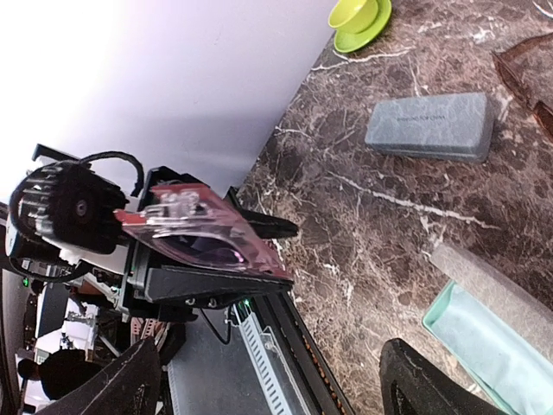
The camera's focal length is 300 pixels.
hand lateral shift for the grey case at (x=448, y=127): Right 18.3 cm
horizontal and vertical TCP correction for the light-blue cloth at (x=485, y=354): Right 17.9 cm / down 9.9 cm
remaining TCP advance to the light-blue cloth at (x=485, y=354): 4.8 cm
